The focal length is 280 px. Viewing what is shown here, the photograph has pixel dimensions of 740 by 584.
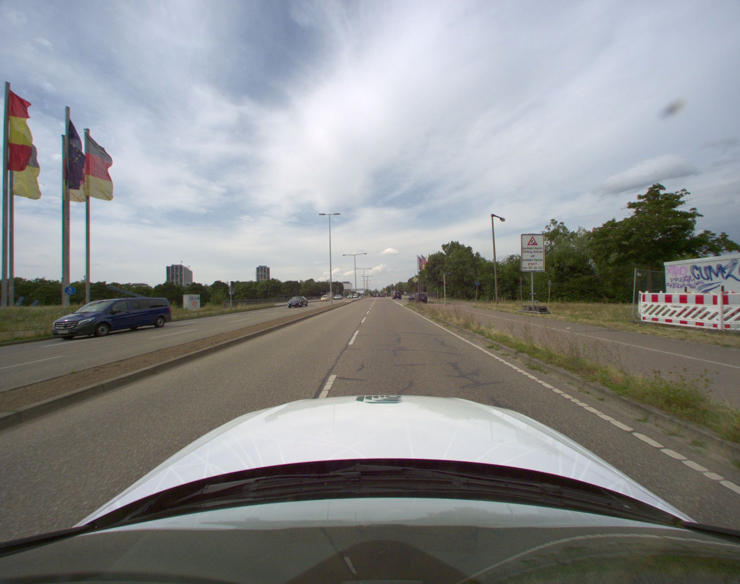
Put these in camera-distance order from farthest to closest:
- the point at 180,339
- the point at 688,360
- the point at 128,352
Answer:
the point at 180,339, the point at 128,352, the point at 688,360

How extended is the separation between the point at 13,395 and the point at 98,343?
8.83m

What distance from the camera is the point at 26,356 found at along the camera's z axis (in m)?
8.64

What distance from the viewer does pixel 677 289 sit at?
8.87 m

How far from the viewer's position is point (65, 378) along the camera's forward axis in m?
4.99

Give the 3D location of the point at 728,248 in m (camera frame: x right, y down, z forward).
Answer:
(29.16, -3.39, 22.83)

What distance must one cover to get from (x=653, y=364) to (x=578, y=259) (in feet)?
115

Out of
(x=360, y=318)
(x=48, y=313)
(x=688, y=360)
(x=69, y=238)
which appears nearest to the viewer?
(x=688, y=360)

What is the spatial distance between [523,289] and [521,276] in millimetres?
5376

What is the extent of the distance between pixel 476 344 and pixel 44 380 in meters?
9.88

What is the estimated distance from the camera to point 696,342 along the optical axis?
6372 millimetres

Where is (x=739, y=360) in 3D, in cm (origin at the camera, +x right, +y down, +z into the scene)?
(650, 124, 495)

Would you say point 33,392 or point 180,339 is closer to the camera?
point 33,392

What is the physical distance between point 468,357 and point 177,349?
7467 mm

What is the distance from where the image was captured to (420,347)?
25.3 ft

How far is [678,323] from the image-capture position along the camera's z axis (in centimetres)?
830

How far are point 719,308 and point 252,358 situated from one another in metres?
12.2

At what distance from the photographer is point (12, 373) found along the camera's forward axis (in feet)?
20.6

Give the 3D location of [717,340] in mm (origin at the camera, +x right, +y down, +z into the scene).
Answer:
(8053, 1151, 6506)

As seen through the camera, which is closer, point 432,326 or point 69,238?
point 432,326

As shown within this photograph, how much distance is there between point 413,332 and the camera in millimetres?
10568

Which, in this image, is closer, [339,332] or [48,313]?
[339,332]

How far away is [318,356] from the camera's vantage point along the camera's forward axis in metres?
6.82
